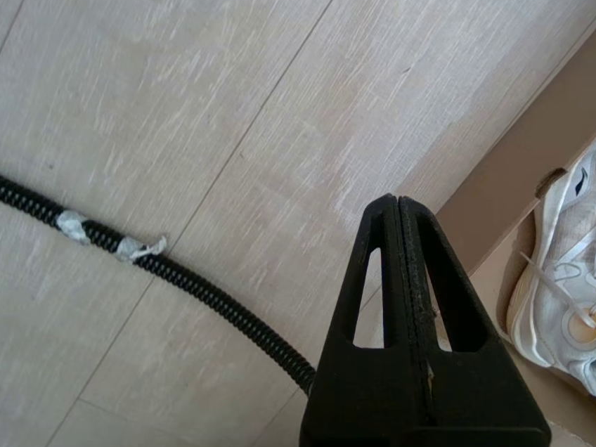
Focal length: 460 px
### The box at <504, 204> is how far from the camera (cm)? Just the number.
35.6

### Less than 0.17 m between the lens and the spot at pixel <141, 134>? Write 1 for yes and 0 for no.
0

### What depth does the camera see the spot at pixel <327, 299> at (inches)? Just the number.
18.8

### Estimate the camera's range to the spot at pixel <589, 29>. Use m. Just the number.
0.402

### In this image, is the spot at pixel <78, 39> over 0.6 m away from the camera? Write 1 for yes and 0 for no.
0

